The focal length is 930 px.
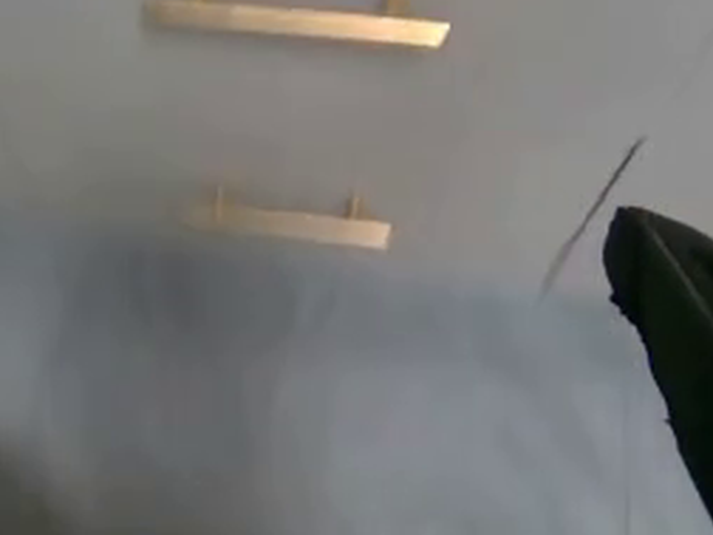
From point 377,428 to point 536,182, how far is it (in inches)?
9.51

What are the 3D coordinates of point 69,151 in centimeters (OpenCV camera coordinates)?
(-21.2, -8.6, 65.9)

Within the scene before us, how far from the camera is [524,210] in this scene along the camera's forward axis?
0.679 m

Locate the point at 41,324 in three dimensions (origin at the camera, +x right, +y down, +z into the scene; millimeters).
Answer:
(-271, 49, 766)

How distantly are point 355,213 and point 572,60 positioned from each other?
0.251m

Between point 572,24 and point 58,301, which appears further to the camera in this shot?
point 58,301

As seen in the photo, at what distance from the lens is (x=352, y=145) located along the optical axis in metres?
0.611

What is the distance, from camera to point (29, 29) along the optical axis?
0.512 m

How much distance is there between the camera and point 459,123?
0.574m

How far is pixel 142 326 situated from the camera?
771 mm

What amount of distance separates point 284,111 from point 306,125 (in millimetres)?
20

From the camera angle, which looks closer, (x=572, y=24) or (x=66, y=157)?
(x=572, y=24)

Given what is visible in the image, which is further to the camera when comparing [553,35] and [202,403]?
[202,403]

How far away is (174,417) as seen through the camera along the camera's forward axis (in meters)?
0.746

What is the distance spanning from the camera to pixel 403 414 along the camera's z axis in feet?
2.501

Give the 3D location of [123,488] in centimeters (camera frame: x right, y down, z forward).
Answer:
(-18.7, 17.6, 72.4)

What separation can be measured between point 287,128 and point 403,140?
0.242 ft

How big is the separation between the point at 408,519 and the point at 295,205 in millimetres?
257

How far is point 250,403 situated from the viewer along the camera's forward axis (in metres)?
0.755

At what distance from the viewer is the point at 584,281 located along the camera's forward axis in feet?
2.626

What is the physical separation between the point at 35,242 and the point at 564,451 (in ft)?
1.554
